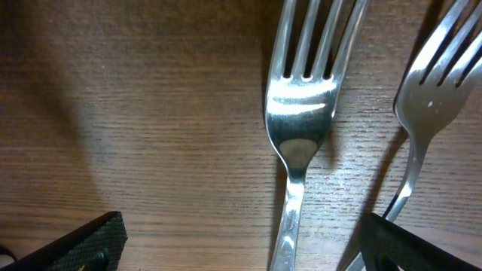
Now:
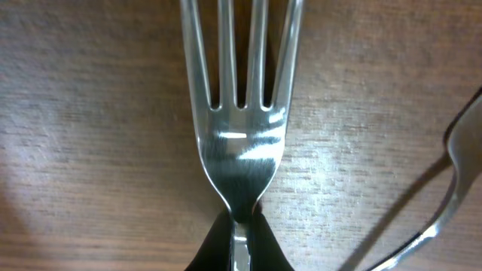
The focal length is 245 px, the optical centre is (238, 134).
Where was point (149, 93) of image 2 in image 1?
[208, 91]
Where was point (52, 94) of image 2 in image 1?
[139, 96]
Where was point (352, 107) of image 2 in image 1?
[364, 93]
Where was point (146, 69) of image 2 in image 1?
[207, 74]
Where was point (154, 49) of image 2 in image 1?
[213, 58]
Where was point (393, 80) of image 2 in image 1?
[395, 70]
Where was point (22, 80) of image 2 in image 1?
[119, 87]
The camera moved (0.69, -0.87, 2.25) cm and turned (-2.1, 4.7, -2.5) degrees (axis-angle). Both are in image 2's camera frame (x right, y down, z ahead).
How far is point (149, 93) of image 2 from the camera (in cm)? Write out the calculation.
Match in image 1: (208, 91)
Lens distortion: small
With the camera's turn undone = (208, 91) rotated by (2.1, -4.7, 2.5) degrees = (189, 79)
Parallax in x = 189 - 149 = 40 px
Pixels from centre = 189 - 238 = -49 px
Depth = (focal length × move right - pixels from centre × move ahead) / parallax = (245 × 0.69 - (-49) × 2.25) / 40 = (169.05 - (-110.25)) / 40 = 279.3 / 40 = 7.0 cm
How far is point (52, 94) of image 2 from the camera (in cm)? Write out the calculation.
Match in image 1: (139, 96)
Lens distortion: small
With the camera's turn undone = (139, 96) rotated by (2.1, -4.7, 2.5) degrees = (116, 80)
Parallax in x = 116 - 52 = 64 px
Pixels from centre = 116 - 238 = -122 px
Depth = (focal length × move right - pixels from centre × move ahead) / parallax = (245 × 0.69 - (-122) × 2.25) / 64 = (169.05 - (-274.5)) / 64 = 443.55 / 64 = 6.9 cm
